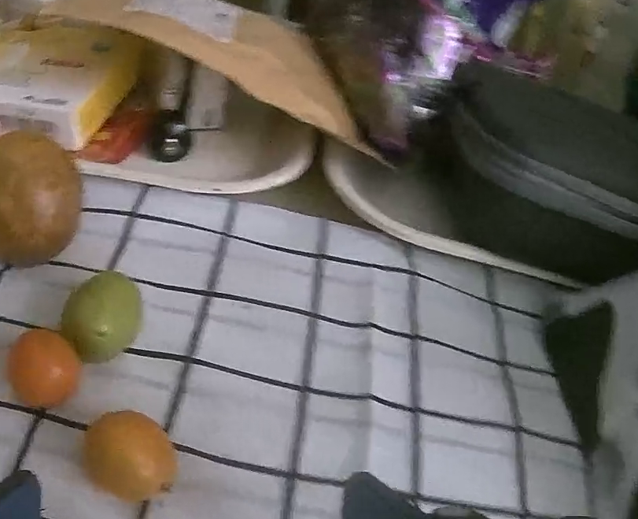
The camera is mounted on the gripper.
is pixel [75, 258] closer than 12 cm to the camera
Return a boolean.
false

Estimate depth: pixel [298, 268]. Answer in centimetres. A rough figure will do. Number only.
28

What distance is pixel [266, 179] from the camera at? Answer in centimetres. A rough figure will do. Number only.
30

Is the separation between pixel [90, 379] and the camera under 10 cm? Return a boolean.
false

